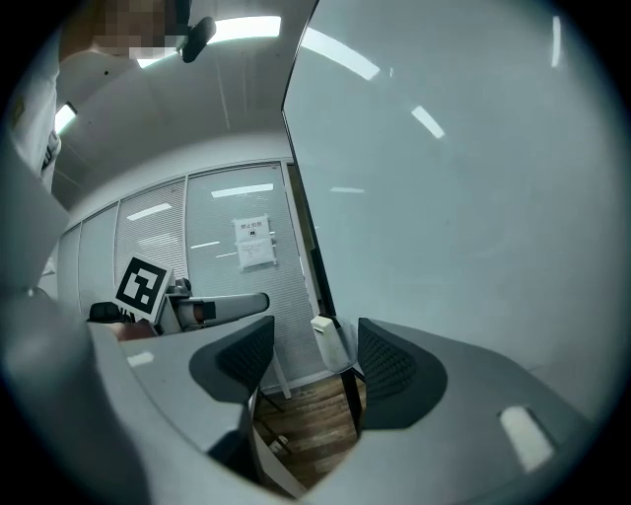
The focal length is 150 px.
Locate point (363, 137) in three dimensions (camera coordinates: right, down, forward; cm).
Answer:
(6.0, -14.5, 16.3)

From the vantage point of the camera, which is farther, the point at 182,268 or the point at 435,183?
the point at 182,268

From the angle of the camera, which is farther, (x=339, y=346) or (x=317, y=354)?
(x=317, y=354)

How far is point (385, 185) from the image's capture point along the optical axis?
157 mm

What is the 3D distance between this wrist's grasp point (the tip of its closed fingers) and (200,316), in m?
0.120

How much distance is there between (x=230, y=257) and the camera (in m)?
1.191

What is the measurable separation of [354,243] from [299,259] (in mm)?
1147

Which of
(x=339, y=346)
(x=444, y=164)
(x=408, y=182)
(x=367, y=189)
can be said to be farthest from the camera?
(x=339, y=346)

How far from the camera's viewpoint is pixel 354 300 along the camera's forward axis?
0.862 ft

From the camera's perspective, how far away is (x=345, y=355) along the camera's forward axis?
24.7 cm

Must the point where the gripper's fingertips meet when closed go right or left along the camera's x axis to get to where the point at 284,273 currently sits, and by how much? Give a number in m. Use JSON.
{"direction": "left", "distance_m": 0.281}

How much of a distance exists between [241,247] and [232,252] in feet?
0.299

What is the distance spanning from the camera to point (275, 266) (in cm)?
128.6

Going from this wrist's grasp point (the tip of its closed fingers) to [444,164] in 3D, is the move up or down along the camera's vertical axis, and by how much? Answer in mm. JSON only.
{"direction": "up", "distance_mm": 123}

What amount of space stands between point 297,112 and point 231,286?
1.276m

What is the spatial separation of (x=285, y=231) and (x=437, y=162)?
1.336 m

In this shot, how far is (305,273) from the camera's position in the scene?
52.56 inches

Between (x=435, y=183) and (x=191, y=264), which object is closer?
(x=435, y=183)

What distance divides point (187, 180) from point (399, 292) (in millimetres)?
1919

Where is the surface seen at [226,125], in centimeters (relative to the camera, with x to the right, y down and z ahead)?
(-113.2, -154.3, 137.1)

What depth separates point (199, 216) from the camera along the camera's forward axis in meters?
1.168

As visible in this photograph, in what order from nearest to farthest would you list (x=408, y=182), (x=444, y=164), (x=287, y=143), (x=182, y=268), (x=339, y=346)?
(x=444, y=164) < (x=408, y=182) < (x=339, y=346) < (x=182, y=268) < (x=287, y=143)

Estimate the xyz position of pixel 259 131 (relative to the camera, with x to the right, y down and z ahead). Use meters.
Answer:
(-0.699, -1.439, 1.482)

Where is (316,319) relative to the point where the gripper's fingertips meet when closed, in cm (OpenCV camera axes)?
(0.7, 8.7, 17.5)

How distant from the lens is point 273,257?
1288 mm

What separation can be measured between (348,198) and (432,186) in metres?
0.132

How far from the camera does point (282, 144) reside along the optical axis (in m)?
1.525
